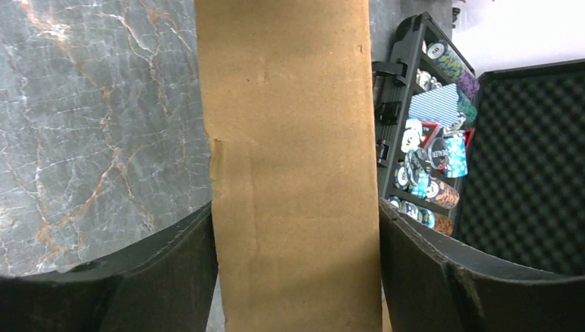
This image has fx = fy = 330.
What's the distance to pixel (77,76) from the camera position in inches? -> 10.8
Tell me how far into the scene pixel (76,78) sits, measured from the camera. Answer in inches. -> 10.8
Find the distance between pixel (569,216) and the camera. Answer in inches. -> 17.6
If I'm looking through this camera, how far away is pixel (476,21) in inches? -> 24.7
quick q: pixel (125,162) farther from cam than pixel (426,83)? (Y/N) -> N
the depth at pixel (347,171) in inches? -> 4.5
